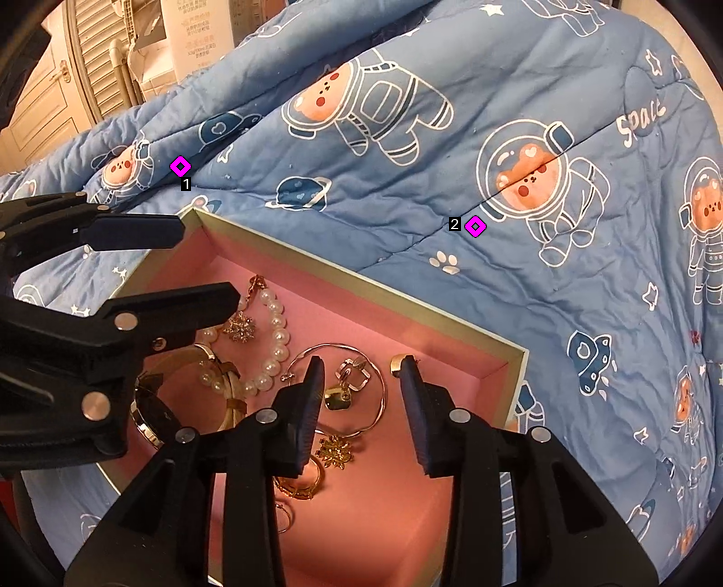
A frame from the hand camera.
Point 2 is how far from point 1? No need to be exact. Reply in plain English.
The direct distance between point 1 and point 2 works out to 255 mm.

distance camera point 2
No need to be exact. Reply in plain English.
The distance from the camera to point 2 is 175 mm.

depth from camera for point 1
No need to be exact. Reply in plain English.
The range from the camera to point 1 is 197 mm.

